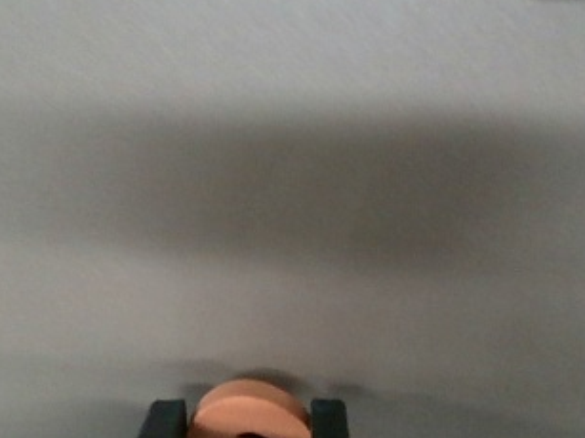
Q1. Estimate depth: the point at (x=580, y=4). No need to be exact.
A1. 14 centimetres

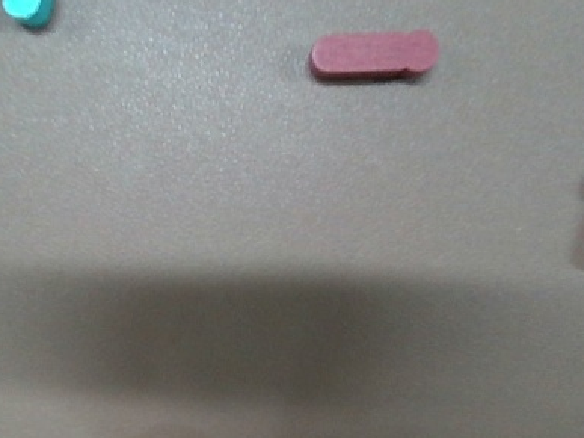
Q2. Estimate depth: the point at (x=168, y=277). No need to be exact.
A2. 14 centimetres

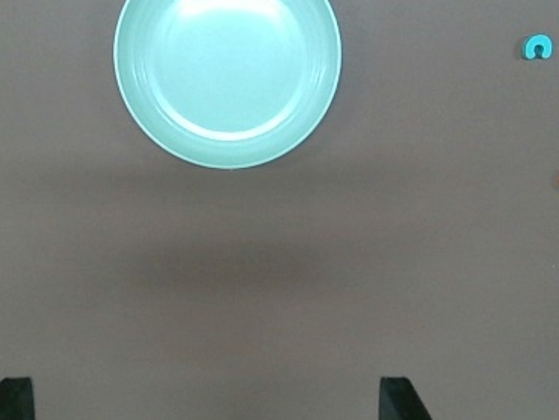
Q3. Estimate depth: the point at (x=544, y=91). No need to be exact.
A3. 55 centimetres

